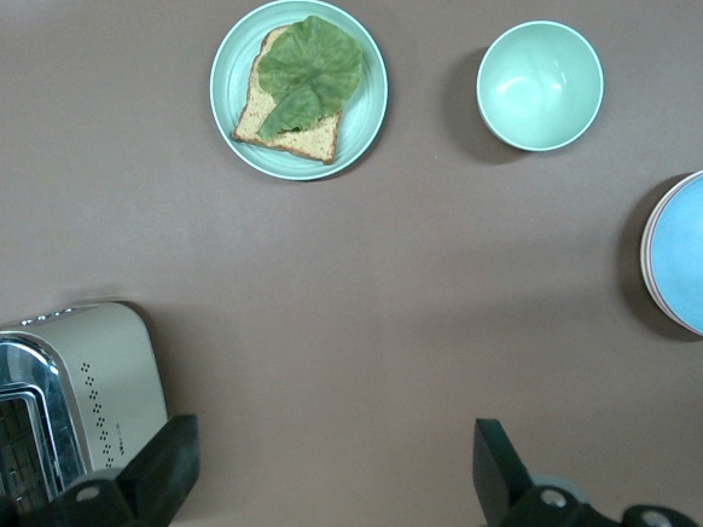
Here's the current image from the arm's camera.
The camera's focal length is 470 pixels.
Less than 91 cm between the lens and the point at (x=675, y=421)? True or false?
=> True
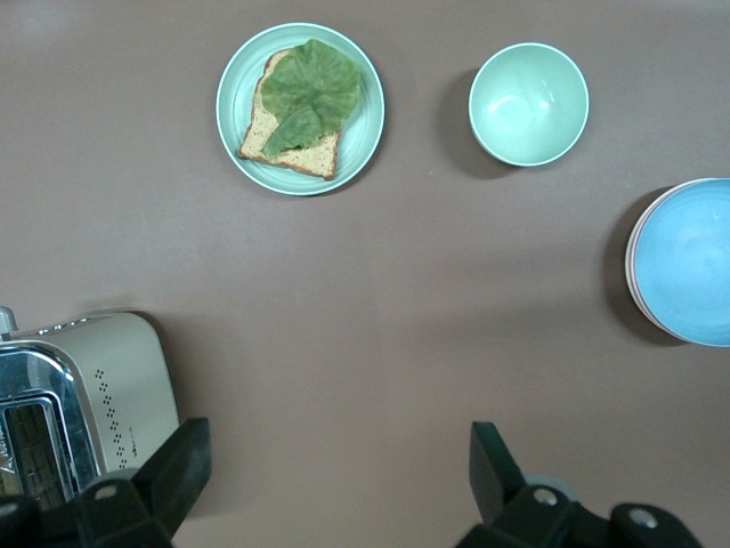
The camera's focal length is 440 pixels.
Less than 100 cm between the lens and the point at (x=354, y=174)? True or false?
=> True
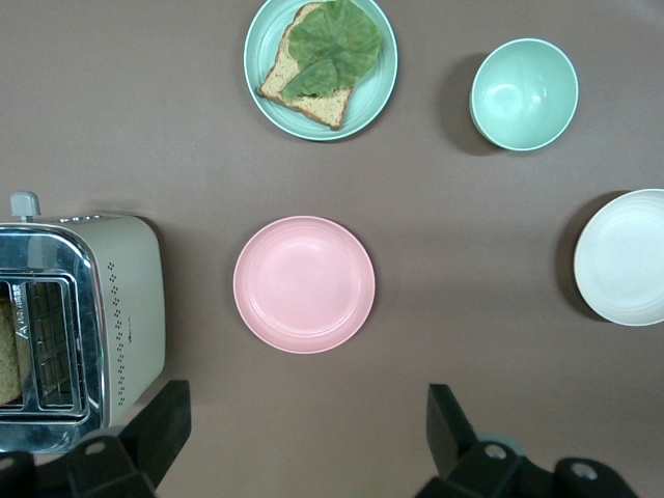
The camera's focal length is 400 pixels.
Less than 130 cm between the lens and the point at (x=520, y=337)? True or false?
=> True
